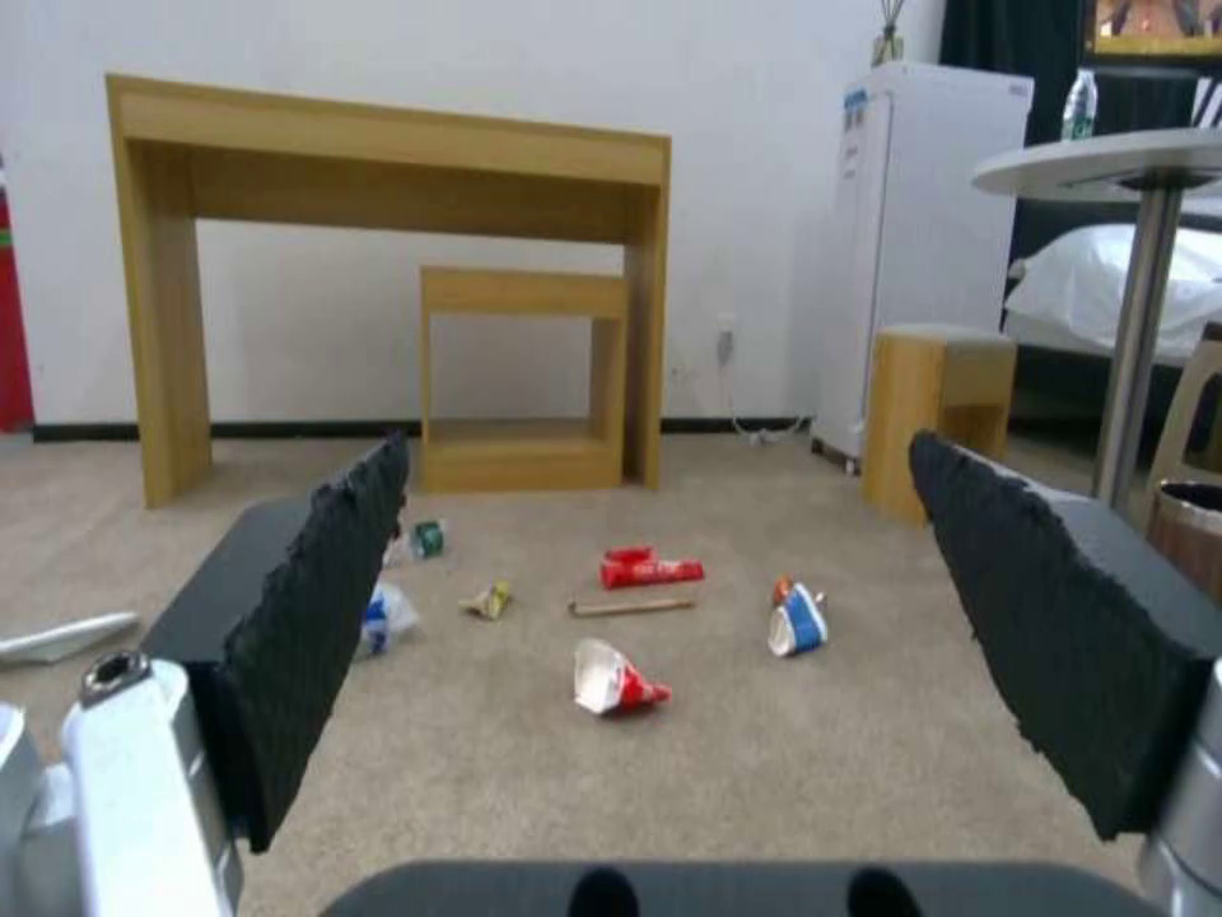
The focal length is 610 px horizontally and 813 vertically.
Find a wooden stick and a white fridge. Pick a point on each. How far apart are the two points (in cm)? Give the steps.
Wooden stick: pixel (579, 609), depth ≈ 118.5 cm
White fridge: pixel (918, 252), depth ≈ 206.1 cm
Difference across the image ≈ 133.1 cm
Depth difference = 206.1 − 118.5 = 87.6 cm
Total distance = √(difference across the image² + depth difference²) = √(133.1² + 87.6²) = 159.3 cm
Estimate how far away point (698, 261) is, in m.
2.494
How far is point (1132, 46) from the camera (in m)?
1.153
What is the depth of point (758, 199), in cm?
251.9
